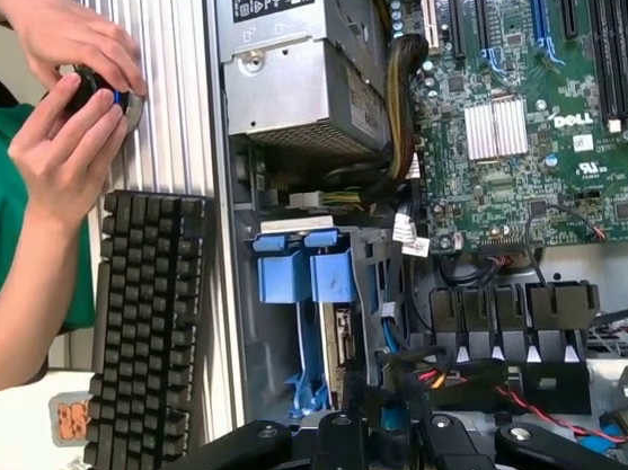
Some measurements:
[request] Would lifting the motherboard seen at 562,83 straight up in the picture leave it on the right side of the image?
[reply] yes
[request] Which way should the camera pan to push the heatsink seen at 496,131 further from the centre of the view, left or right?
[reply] left
